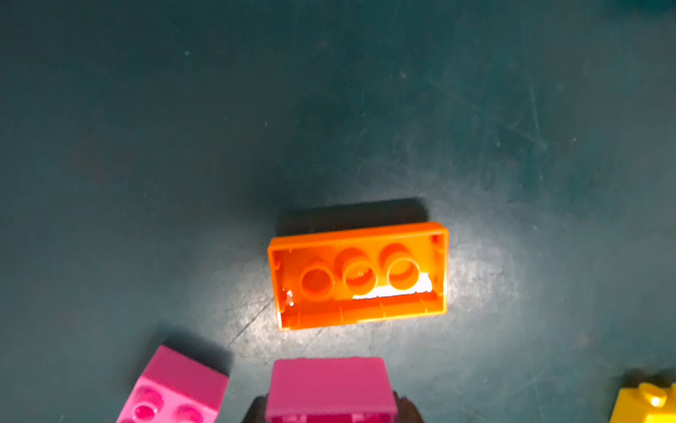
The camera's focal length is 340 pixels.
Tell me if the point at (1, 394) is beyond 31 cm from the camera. nope
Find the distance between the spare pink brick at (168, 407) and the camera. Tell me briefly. Measured from the camera, the spare pink brick at (168, 407) is 12.5 cm away.
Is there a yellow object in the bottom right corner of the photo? Yes, part of a yellow toy brick is visible there.
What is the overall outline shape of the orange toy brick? Rectangle
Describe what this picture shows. Orange, pink and yellow toy building bricks are seen from above on a dark, scuffed surface, with one pink brick at the bottom centre between dark gripper tips.
